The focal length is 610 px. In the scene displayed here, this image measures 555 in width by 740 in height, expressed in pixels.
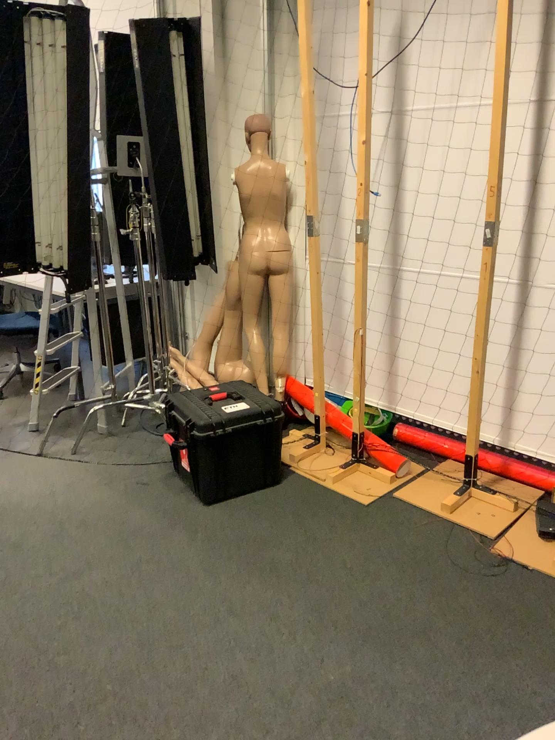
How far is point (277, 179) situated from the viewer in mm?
3271

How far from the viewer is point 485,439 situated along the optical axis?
3.04 meters

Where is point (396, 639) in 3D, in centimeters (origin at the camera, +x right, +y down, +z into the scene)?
(39, 91, 203)

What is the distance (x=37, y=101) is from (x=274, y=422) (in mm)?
1953

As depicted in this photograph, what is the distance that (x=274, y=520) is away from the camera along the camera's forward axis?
2.72 m

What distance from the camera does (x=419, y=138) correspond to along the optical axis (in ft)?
9.64

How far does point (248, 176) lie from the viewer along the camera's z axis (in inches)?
130

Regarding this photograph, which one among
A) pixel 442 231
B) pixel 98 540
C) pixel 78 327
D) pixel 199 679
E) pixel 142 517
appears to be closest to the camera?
pixel 199 679

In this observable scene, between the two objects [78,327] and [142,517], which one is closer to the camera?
[142,517]

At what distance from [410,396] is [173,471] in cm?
131

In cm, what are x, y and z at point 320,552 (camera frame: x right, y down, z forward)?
(18, 77, 249)

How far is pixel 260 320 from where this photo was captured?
11.7 feet

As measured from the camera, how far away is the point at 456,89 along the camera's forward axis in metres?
2.73

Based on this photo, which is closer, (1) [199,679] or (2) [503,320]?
(1) [199,679]

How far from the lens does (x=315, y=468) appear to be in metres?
3.15

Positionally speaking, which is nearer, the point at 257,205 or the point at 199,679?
the point at 199,679

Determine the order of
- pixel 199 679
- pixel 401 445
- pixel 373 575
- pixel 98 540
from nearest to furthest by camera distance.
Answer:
pixel 199 679, pixel 373 575, pixel 98 540, pixel 401 445

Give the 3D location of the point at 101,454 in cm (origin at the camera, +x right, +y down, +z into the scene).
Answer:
(-96, 50, 336)

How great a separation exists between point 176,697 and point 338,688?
1.58 feet

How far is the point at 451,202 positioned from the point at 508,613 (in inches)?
70.2

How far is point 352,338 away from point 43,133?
1.85 meters

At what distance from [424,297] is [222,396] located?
3.70 feet

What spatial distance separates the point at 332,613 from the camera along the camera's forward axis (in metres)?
2.15
